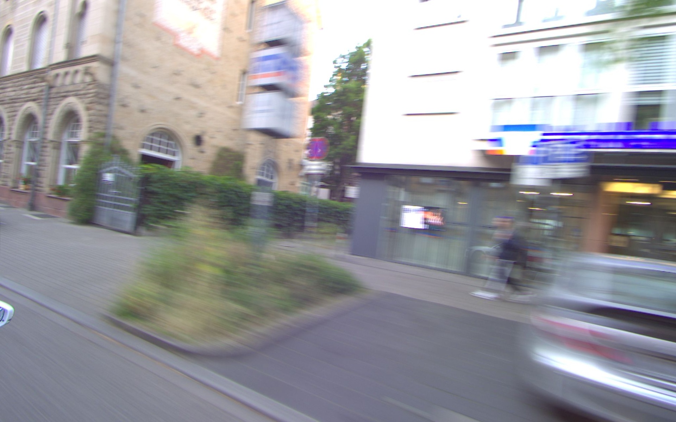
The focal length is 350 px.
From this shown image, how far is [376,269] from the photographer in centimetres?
969

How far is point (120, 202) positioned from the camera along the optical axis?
1204 cm

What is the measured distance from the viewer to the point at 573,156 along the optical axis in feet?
20.5

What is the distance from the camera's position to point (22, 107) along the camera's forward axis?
566 inches

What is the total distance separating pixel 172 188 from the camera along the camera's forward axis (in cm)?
1092

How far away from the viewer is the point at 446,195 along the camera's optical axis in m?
11.0

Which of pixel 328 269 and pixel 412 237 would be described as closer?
pixel 328 269

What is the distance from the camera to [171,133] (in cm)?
1419

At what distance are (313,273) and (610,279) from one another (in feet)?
14.9

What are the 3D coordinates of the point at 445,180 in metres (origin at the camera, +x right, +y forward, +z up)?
(3.40, 11.08, 1.24)

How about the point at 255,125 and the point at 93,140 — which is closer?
the point at 255,125

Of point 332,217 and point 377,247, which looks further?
point 332,217

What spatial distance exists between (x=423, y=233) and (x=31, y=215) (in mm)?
13593

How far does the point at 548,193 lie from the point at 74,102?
1645 centimetres

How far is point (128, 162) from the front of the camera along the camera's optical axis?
40.6 ft

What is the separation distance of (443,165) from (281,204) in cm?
751

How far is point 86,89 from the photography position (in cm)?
1194

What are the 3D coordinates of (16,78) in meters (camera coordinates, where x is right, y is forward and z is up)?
(-13.65, 14.70, 5.79)

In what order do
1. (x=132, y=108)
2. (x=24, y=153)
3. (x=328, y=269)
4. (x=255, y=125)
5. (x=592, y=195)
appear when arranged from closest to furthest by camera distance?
(x=255, y=125), (x=328, y=269), (x=592, y=195), (x=132, y=108), (x=24, y=153)

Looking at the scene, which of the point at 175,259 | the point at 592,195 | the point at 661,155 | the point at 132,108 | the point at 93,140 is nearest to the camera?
the point at 175,259

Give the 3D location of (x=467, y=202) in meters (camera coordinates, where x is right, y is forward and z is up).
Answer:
(3.83, 10.42, 0.54)

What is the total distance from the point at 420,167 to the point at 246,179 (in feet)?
30.2

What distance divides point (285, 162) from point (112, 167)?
9400mm
